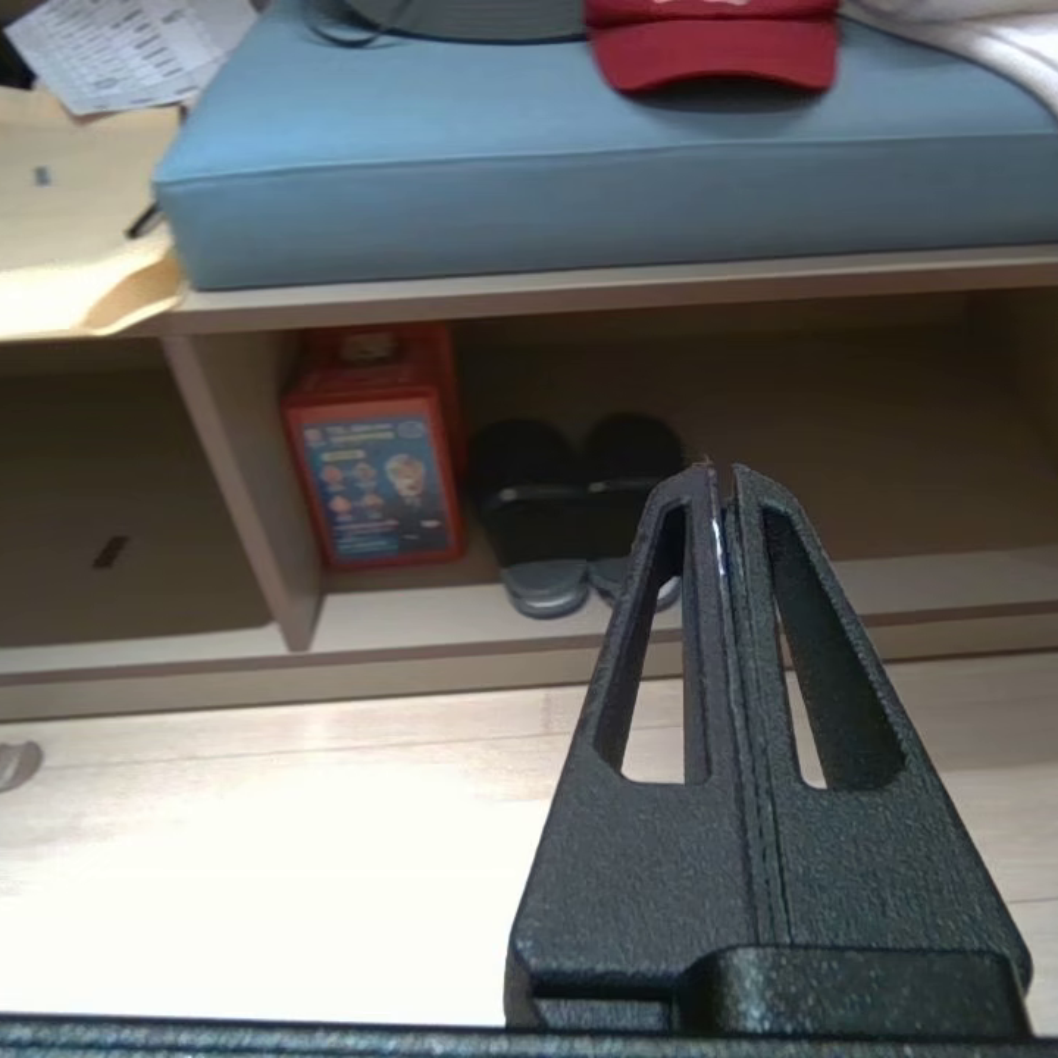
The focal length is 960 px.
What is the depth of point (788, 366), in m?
1.186
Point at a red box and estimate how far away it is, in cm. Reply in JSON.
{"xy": [369, 406], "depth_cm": 83.0}
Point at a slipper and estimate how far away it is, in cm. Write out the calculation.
Pixel: (525, 468)
Edge pixels: (483, 527), (580, 511)
Apparent size = √((580 − 483)² + (527 − 511)²) = 98 px
Physical size ≈ 9.7 cm
Distance from the camera = focal length × physical size / apparent size = 960 × 9.7 / 98 = 95.0 cm
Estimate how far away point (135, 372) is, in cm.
119.6
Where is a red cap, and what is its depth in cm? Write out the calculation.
Pixel: (741, 46)
Edge pixels: (592, 46), (836, 46)
Apparent size = 836 − 592 = 244 px
Physical size ≈ 17.0 cm
Distance from the camera = focal length × physical size / apparent size = 960 × 17.0 / 244 = 66.9 cm
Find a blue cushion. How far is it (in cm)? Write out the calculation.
Pixel: (401, 159)
Edge pixels: (172, 149), (1036, 101)
Apparent size = √((1036 − 172)² + (149 − 101)²) = 865 px
Physical size ≈ 57.1 cm
Distance from the camera = focal length × physical size / apparent size = 960 × 57.1 / 865 = 63.4 cm
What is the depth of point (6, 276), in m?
0.637
